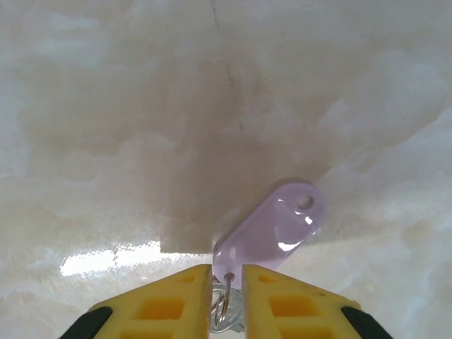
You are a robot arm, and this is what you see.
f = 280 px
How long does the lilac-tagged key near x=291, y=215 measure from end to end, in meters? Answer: around 0.051 meters
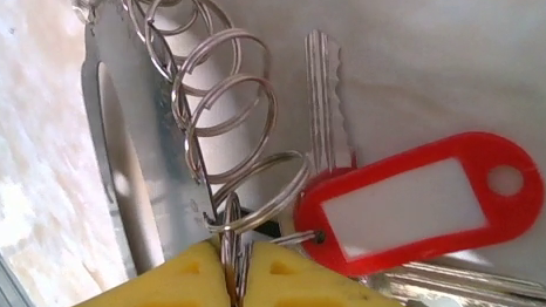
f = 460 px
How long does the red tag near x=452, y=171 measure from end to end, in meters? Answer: around 0.049 meters
